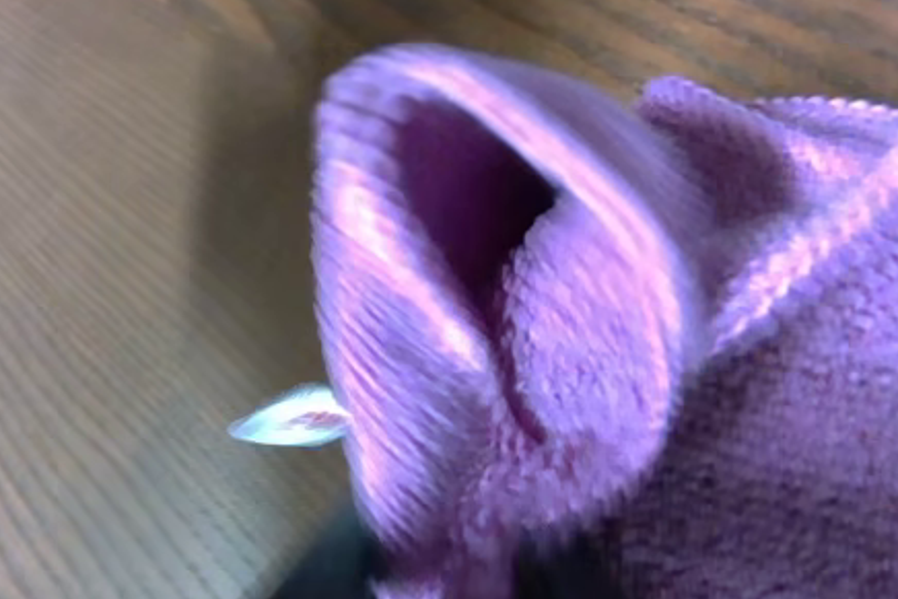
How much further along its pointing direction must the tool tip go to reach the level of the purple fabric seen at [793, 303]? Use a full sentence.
The along-axis distance from the fingertips to the purple fabric works out to 3.2 centimetres.
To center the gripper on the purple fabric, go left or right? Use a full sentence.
The purple fabric is positioned to the gripper's right.
